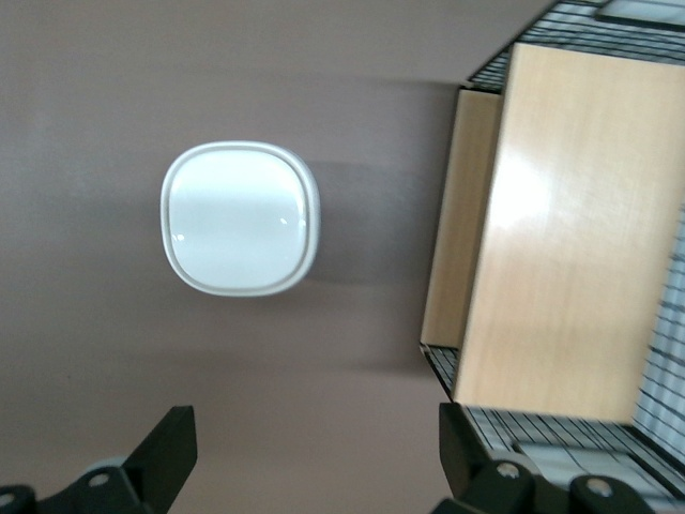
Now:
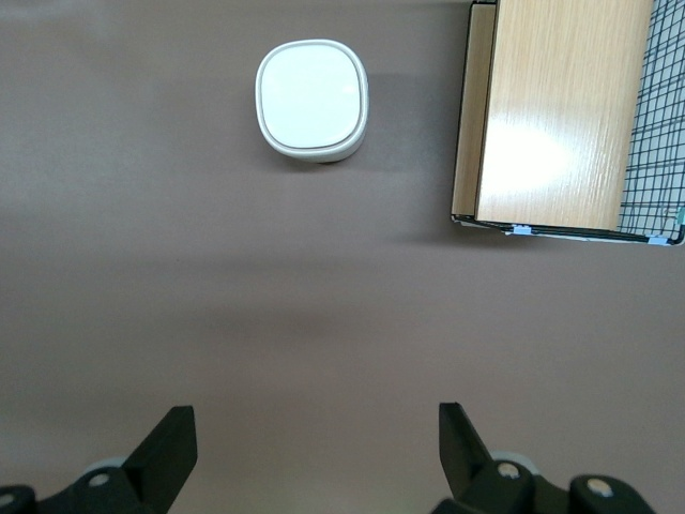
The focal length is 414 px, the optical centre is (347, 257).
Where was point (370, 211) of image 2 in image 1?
[322, 330]
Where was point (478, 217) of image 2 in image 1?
[458, 402]
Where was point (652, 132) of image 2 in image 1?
out of view
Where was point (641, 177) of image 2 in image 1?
[673, 375]
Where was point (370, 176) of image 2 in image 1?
[324, 287]
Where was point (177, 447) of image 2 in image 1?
on the gripper
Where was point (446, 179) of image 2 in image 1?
[417, 296]
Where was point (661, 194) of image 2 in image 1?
out of view
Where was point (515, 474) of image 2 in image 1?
on the gripper
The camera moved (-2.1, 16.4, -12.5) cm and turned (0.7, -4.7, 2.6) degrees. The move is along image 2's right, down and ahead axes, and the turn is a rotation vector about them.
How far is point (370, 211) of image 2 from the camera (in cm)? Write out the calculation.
Same point in image 1: (322, 330)
Lens distortion: small
Corrected for the turn = (322, 330) rotated by (-0.7, 4.7, -2.6) degrees = (359, 335)
Parallax in y = 335 - 211 = 124 px
Pixels from centre = 335 - 257 = 78 px
Depth = (focal length · move down - pixels from centre · move ahead) / parallax = (414 · 16.4 - 78 · (-12.5)) / 124 = (6789.6 - (-975)) / 124 = 7764.6 / 124 = 62.6 cm
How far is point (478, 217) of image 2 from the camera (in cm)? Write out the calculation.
Same point in image 1: (458, 402)
Lens distortion: small
Corrected for the turn = (458, 402) rotated by (-0.7, 4.7, -2.6) degrees = (503, 406)
Parallax in y = 406 - 217 = 189 px
Pixels from centre = 406 - 257 = 149 px
Depth = (focal length · move down - pixels from centre · move ahead) / parallax = (414 · 16.4 - 149 · (-12.5)) / 189 = (6789.6 - (-1862.5)) / 189 = 8652.1 / 189 = 45.8 cm
